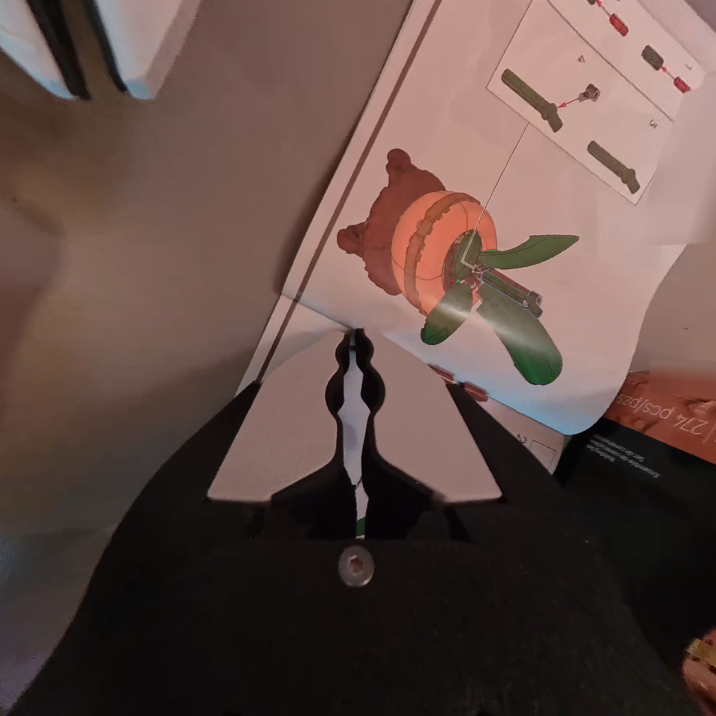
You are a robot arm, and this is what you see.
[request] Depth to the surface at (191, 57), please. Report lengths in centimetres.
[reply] 11.5 cm.
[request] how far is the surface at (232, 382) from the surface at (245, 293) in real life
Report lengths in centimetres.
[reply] 4.2 cm.
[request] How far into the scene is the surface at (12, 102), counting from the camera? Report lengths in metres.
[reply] 0.111 m.
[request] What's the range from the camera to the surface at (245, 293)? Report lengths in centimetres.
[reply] 13.6 cm.
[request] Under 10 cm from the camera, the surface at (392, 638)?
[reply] Yes.
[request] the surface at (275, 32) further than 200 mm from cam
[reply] No.
